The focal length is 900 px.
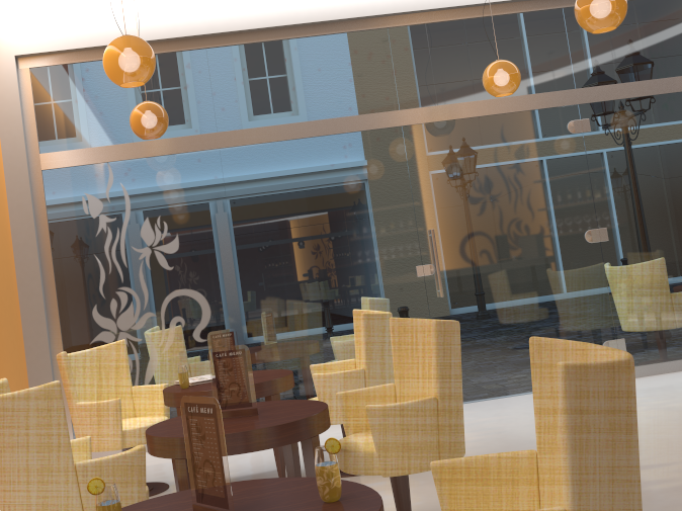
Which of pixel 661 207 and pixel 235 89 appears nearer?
pixel 235 89

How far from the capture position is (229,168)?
7773 millimetres

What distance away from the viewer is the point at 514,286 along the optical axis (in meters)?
8.12

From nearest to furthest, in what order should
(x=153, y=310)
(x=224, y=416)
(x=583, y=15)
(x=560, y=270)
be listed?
(x=224, y=416)
(x=583, y=15)
(x=153, y=310)
(x=560, y=270)

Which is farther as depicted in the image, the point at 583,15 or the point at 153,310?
the point at 153,310

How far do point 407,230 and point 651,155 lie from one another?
2363 mm

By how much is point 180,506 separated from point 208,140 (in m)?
5.44

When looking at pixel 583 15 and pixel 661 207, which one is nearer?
pixel 583 15

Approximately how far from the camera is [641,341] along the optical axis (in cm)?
827

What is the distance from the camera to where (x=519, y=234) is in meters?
8.14

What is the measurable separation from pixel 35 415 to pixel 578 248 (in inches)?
228

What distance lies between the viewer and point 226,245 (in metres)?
7.75

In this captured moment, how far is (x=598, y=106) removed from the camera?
8.30m

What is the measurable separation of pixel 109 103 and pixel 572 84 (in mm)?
4158

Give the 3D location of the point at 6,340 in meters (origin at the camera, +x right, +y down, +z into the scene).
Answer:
(-2.57, 0.65, 6.76)

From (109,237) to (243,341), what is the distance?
1.46 metres

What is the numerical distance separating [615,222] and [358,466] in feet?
16.0

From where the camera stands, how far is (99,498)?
2321 millimetres

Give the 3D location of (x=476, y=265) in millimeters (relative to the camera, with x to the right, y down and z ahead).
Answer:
(1192, 86, 8076)

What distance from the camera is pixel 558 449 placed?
2.76 m

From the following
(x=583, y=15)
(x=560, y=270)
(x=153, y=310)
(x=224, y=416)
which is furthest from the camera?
(x=560, y=270)

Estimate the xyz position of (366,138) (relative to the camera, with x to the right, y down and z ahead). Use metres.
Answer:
(0.23, -1.04, 7.97)

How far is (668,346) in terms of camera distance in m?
8.31
